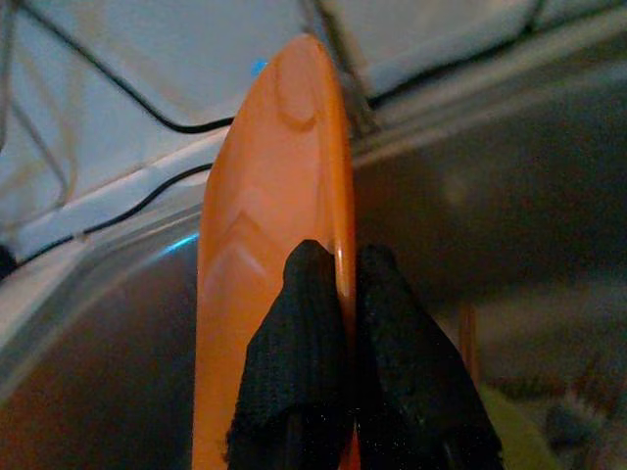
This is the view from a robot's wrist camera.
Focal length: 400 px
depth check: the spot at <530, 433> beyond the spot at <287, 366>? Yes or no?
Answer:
Yes
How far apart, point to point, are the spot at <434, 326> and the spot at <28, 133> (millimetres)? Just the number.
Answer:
434
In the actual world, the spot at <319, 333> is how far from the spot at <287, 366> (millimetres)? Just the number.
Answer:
8
